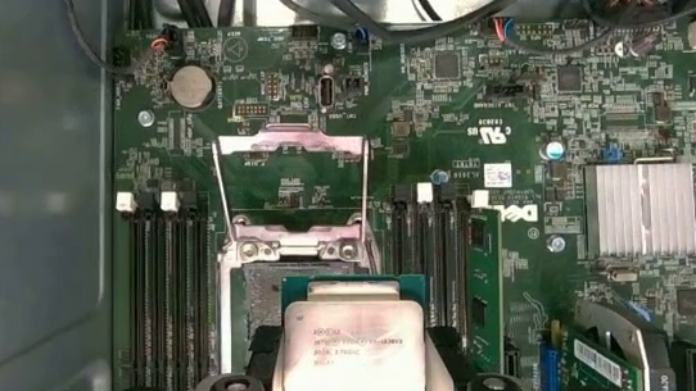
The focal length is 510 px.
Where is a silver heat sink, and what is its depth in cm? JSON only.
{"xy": [638, 208], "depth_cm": 22.6}
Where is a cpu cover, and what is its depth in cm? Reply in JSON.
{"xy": [290, 146], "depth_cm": 24.5}
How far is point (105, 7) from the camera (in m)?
0.245
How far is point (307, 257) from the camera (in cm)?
23.7
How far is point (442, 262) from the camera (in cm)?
23.6
